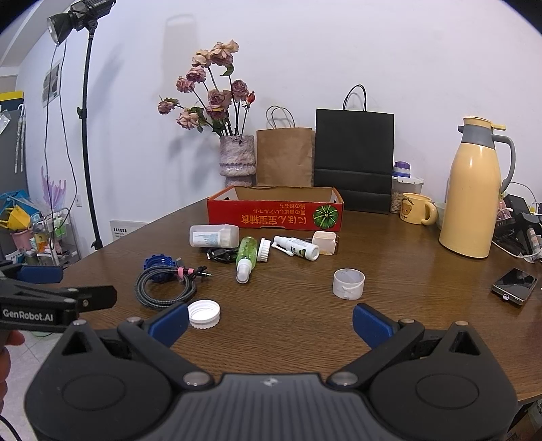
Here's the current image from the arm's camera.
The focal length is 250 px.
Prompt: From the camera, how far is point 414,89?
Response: about 666mm

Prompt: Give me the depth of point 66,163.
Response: about 1288mm

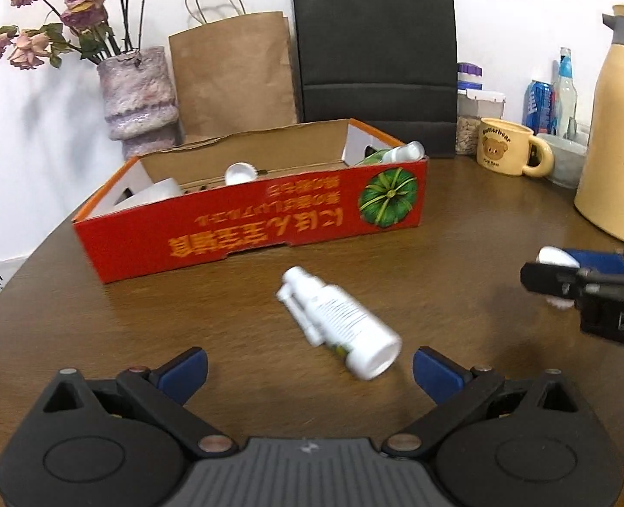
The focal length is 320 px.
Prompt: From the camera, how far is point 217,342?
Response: about 204mm

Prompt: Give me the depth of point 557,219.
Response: about 318mm

